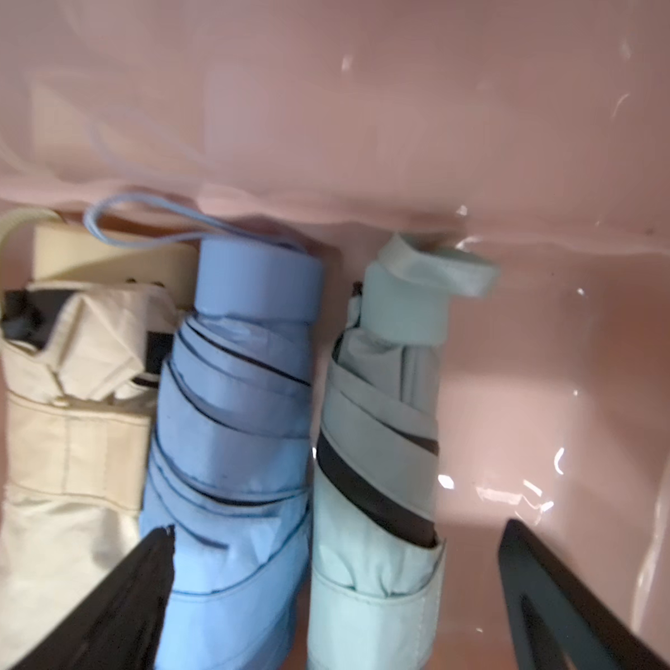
measured fingertip distance to the umbrella at <379, 548>	29 mm
